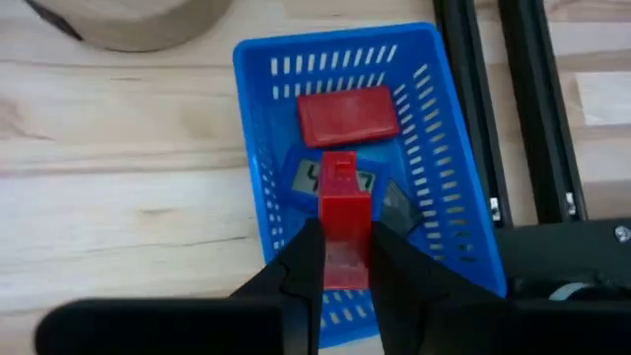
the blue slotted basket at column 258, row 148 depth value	16.7 centimetres
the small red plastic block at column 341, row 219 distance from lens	9.3 centimetres
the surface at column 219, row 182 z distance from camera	21.1 centimetres
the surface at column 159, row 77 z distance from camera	21.8 centimetres
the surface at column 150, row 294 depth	19.4 centimetres
